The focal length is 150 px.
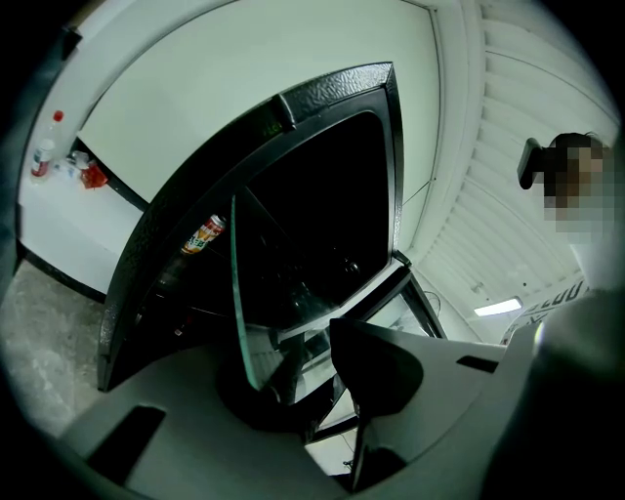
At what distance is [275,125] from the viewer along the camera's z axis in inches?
2.63

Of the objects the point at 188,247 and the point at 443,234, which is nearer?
the point at 188,247

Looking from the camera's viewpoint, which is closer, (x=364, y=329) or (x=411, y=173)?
(x=364, y=329)

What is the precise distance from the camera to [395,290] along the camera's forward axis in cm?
28.8

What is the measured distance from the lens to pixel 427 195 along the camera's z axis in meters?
1.543

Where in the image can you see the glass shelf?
(235, 294)

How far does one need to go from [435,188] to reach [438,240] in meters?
1.148

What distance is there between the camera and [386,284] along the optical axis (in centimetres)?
30.3

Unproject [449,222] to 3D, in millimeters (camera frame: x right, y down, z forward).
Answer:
(2004, -384, 1703)

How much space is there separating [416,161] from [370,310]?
1355 millimetres

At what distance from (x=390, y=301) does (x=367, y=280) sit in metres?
0.071

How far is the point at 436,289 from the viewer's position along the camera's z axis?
2.674 metres

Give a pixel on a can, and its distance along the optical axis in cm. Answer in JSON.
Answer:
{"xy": [203, 235], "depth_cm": 24.9}

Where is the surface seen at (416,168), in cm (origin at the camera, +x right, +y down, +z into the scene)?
(91.4, -71.0, 106.2)

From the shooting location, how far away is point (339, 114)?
0.077 m

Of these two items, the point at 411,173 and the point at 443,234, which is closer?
the point at 411,173

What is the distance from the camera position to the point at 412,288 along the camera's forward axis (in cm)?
29.2

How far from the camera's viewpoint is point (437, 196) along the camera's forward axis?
147.5 centimetres

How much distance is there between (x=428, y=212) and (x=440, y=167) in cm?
72.0
